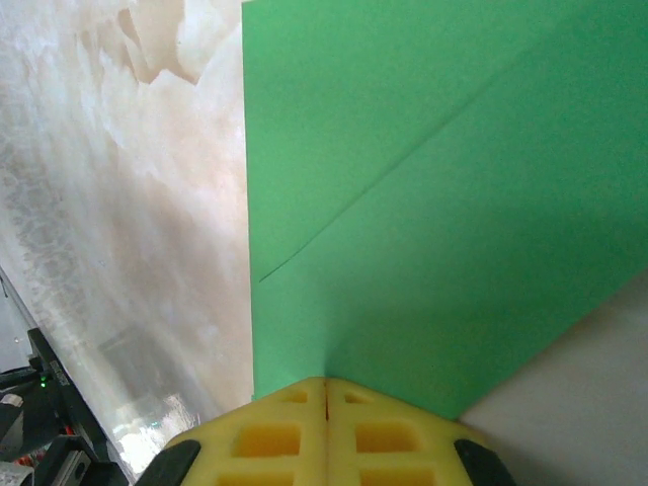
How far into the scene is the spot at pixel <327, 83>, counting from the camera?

7.1cm

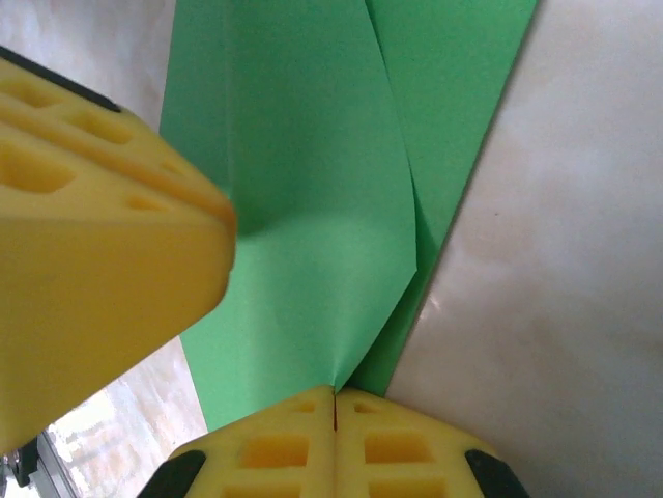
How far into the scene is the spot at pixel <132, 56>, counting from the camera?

13.2cm

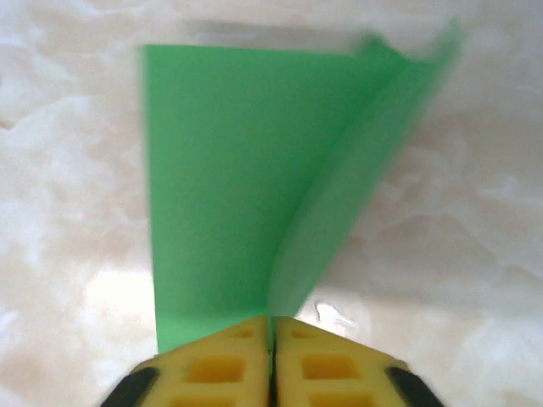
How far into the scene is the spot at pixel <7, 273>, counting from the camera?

13.1cm

